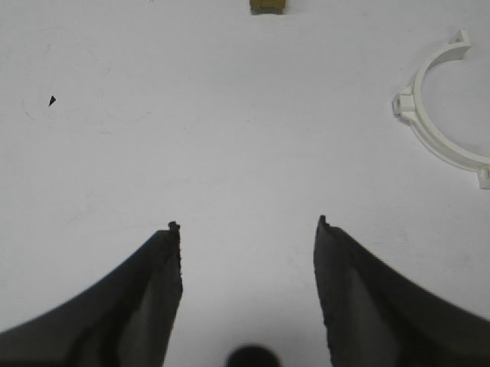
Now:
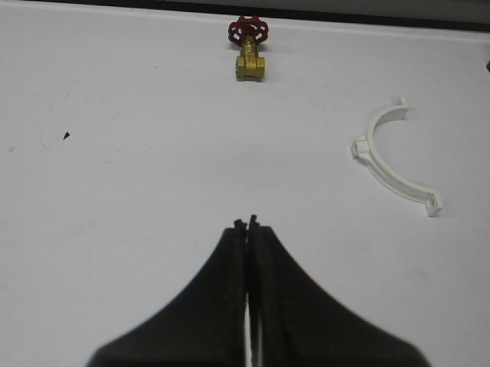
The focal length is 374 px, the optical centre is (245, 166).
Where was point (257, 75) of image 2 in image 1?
[277, 6]
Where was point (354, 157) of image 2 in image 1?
[396, 114]
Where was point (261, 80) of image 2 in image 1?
[282, 12]
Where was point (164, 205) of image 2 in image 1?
[169, 184]
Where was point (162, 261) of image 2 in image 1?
hidden
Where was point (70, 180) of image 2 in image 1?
[61, 156]
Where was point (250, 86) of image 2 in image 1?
[269, 21]
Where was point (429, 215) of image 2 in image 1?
[482, 187]
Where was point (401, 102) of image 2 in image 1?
[461, 38]
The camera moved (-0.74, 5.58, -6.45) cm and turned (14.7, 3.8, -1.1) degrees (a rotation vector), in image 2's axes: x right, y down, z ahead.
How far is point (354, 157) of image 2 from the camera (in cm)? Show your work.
Same point in image 1: (396, 114)
Lens distortion: small
Corrected for the turn = (396, 114) rotated by (-14.7, -3.8, 1.1) degrees = (368, 213)
Disparity in y = 213 − 157 = 56 px
Pixels from centre = 213 − 166 = 47 px
Depth = (focal length × move down − pixels from centre × move ahead) / disparity = (374 × 5.58 − 47 × (-6.45)) / 56 = (2086.92 − (-303.15)) / 56 = 2390.07 / 56 = 42.7 cm
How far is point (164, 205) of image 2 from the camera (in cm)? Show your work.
Same point in image 1: (169, 184)
Lens distortion: small
Corrected for the turn = (169, 184) rotated by (-14.7, -3.8, 1.1) degrees = (137, 283)
Disparity in y = 283 − 205 = 78 px
Pixels from centre = 283 − 166 = 117 px
Depth = (focal length × move down − pixels from centre × move ahead) / disparity = (374 × 5.58 − 117 × (-6.45)) / 78 = (2086.92 − (-754.65)) / 78 = 2841.57 / 78 = 36.4 cm
